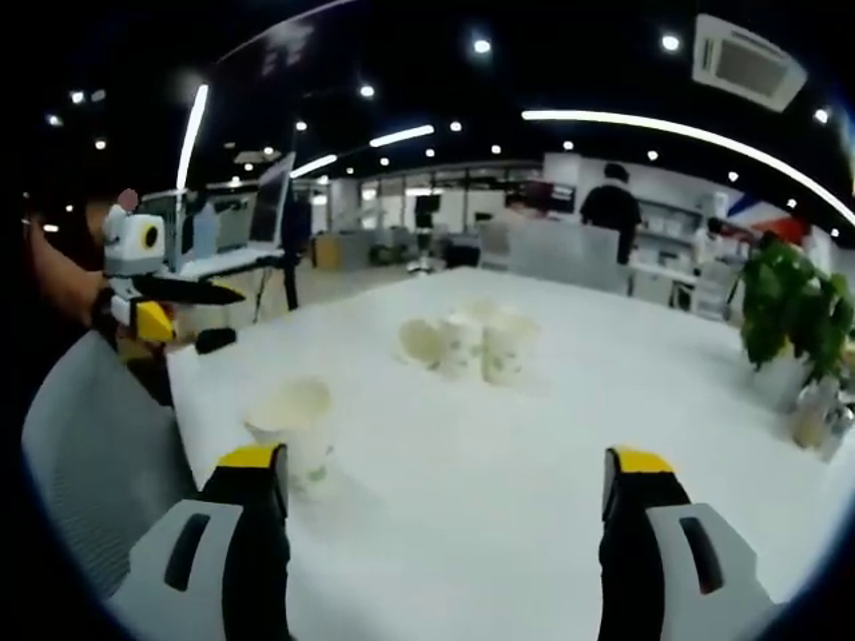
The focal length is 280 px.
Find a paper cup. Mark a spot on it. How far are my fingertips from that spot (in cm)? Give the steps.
Where the fingertips would meet: pixel (464, 439), depth ≈ 12.8 cm
Paper cup: pixel (461, 333), depth ≈ 35.5 cm
Ahead = object depth - fingertip depth = 35.5 - 12.8 = 22.7 cm
Right of the fingertips ≈ 1.5 cm
Down from the fingertips ≈ -4.4 cm
Total distance = sqrt(ahead^2 + right^2 + down^2) = sqrt(22.7^2 + 1.5^2 + (-4.4)^2) = 23.2 cm
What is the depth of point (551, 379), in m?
0.385
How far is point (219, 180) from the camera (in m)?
4.131
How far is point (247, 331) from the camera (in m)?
0.507
